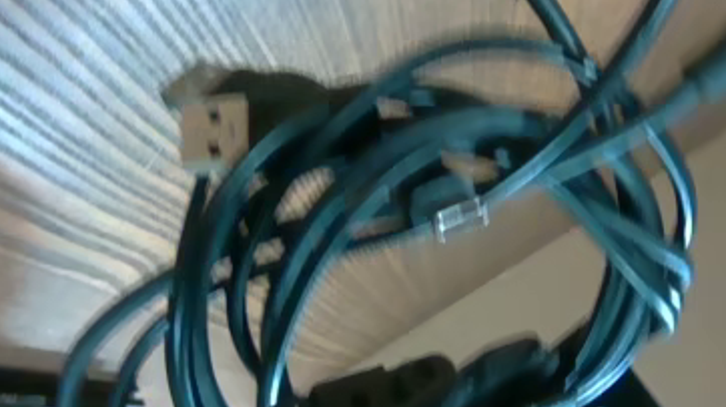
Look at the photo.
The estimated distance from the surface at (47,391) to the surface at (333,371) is 457 millimetres.
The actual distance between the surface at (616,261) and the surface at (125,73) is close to 195 millimetres.
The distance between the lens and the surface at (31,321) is 364 millimetres.
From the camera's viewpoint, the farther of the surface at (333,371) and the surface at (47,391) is the surface at (333,371).
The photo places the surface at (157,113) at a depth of 276 millimetres.
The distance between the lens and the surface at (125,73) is 248 millimetres.
